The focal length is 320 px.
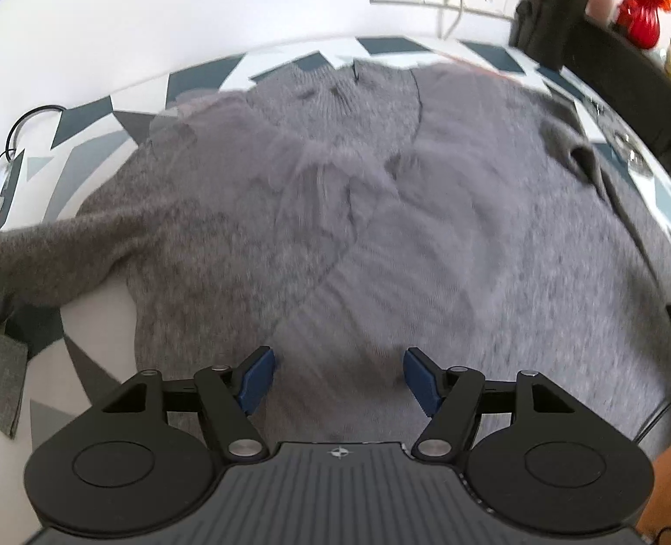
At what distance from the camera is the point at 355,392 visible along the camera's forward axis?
0.15 meters

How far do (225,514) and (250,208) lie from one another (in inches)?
7.42

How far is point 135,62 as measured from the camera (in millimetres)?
311

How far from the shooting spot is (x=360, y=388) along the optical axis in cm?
15.5

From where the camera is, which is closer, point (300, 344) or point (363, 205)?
point (300, 344)

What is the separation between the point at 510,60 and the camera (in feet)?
1.27

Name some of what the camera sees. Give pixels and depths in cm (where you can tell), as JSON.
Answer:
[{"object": "patterned table", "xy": [93, 310], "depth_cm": 17.8}, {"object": "cable", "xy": [21, 120]}, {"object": "grey knitted sweater", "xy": [380, 228], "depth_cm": 19.8}]

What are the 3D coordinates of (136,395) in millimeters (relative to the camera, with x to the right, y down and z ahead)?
(-61, 38, 80)

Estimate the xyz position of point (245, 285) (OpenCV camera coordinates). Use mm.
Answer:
(-53, 7, 183)

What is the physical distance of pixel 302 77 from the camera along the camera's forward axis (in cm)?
29.2

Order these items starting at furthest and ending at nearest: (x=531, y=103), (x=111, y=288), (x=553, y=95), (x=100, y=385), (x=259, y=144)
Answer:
(x=553, y=95)
(x=531, y=103)
(x=259, y=144)
(x=111, y=288)
(x=100, y=385)

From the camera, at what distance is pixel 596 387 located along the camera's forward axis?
0.491 feet

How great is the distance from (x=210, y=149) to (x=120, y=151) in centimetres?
12.8

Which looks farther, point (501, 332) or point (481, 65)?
point (481, 65)

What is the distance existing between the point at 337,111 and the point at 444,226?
148 millimetres

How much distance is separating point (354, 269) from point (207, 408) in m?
0.13

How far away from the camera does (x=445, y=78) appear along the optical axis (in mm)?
295

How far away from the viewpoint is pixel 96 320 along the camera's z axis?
175mm
